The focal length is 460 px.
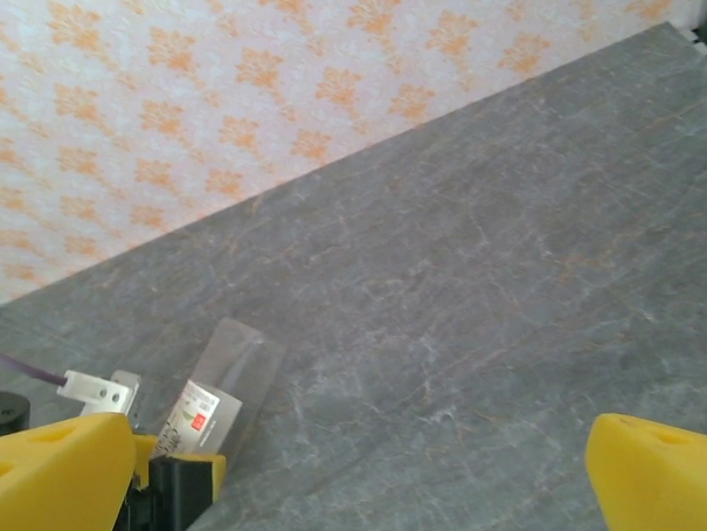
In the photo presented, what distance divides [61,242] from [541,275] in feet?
2.350

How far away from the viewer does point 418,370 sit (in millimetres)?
429

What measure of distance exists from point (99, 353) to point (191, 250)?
7.43 inches

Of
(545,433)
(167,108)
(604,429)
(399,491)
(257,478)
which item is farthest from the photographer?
(167,108)

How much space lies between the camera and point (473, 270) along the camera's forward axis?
0.458 m

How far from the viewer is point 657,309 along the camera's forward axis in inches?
14.49

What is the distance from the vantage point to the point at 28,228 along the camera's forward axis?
0.700m

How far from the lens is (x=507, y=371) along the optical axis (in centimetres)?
39.5

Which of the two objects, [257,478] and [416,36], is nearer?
[257,478]

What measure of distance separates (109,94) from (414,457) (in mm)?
519

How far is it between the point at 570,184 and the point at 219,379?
0.408m

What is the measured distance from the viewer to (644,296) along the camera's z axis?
0.377 meters

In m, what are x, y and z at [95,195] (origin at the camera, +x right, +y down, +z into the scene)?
(-0.372, -0.100, 0.658)

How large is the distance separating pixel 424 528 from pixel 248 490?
178 millimetres

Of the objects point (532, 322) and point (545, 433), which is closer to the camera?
point (545, 433)

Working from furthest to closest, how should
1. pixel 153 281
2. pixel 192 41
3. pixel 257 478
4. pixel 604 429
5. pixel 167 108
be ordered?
pixel 153 281
pixel 167 108
pixel 192 41
pixel 257 478
pixel 604 429

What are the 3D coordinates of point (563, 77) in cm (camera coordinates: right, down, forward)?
(25.0, -22.3, 53.5)

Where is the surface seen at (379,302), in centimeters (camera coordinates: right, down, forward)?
(2.7, 3.9, 48.7)

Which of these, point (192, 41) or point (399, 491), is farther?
point (192, 41)

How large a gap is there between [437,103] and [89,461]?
0.573 metres

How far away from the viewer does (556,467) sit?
13.52 inches

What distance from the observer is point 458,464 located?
374 mm

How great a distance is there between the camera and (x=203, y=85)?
53.5 centimetres
